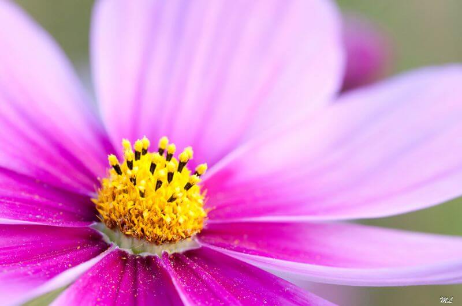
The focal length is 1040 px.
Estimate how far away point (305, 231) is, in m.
0.13
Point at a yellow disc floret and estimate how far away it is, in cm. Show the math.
Position in the image: (152, 193)
Edges: (108, 174), (206, 216)
Span in the image = sqrt((206 - 108)^2 + (216 - 174)^2) = 107 px
Physical span ≈ 1.3 cm
Depth = focal length * physical span / span in the image = 1040 * 1.3 / 107 = 12.6 cm
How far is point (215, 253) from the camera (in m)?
0.13
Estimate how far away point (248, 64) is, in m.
0.15
